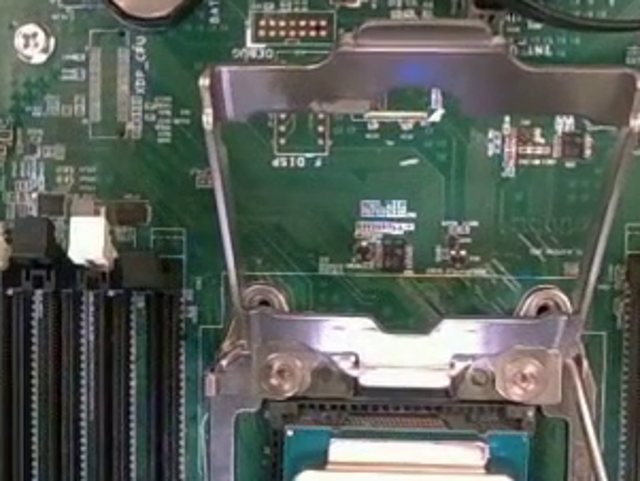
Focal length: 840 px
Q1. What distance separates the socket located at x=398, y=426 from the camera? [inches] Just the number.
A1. 6.2

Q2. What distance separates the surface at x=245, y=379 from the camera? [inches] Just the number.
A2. 6.4

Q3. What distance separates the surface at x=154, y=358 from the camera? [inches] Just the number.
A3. 6.6

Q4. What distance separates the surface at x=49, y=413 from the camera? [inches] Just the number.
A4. 6.6

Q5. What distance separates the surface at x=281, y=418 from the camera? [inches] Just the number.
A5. 6.4

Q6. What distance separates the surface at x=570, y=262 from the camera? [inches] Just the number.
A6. 6.5

